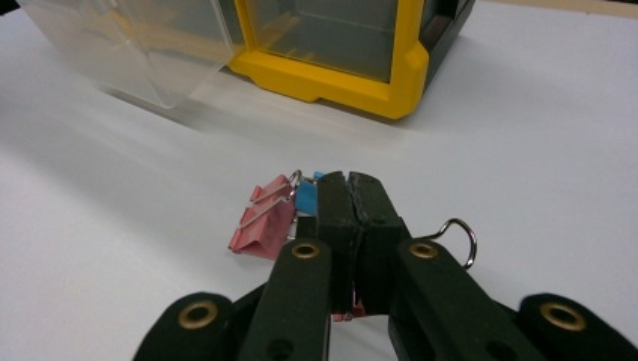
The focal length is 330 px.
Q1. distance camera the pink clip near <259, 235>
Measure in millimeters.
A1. 156 millimeters

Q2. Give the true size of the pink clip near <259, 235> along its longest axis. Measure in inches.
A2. 1.7 inches

